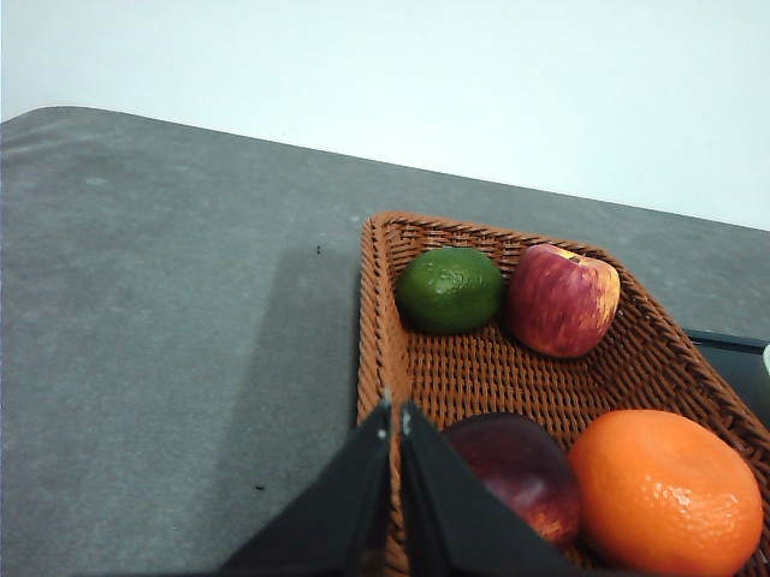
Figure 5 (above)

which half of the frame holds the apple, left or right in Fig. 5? right
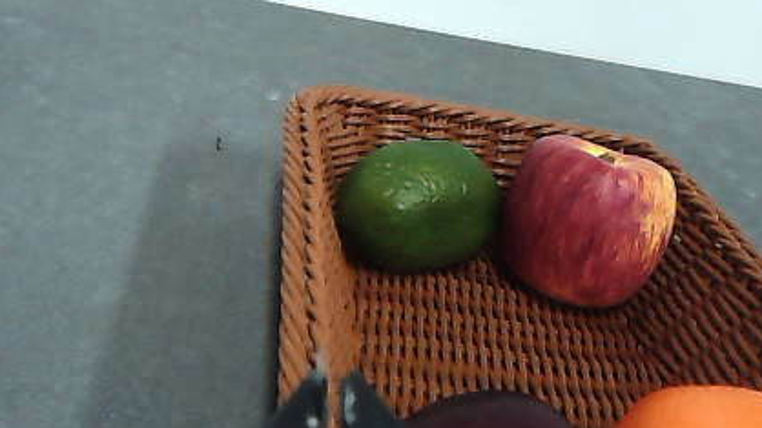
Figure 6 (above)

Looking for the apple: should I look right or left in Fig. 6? right
